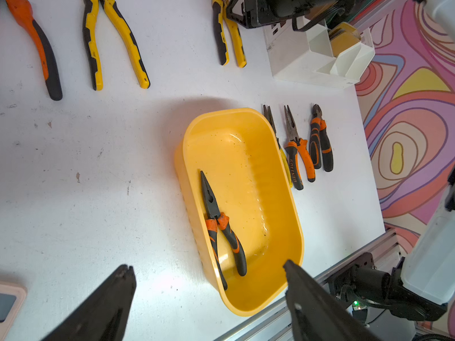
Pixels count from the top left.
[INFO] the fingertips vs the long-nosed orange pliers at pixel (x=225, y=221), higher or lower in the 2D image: Lower
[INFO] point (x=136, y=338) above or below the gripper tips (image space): Below
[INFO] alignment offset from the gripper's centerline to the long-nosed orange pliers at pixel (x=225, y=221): Right: 0.03 m; down: 0.11 m
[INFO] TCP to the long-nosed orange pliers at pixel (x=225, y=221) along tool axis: 0.16 m
